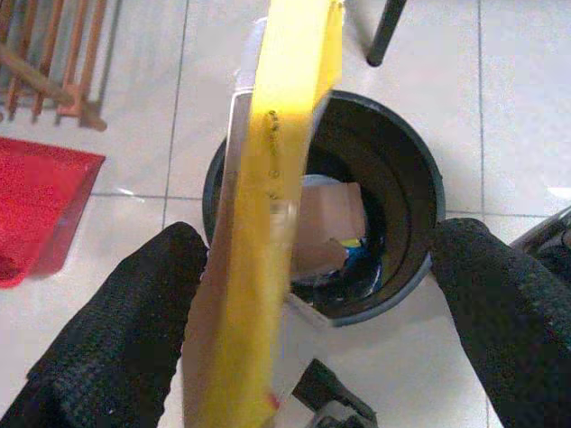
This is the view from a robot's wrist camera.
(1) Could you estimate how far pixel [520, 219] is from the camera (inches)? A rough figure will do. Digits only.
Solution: 24
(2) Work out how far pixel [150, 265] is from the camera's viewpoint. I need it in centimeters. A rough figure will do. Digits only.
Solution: 8
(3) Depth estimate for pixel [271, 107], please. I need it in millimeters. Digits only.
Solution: 87
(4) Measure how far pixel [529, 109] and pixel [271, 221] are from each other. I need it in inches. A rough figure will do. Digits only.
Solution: 28
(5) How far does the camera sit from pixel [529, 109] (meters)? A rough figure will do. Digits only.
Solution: 0.63
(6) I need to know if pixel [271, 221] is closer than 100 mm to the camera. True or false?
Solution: true
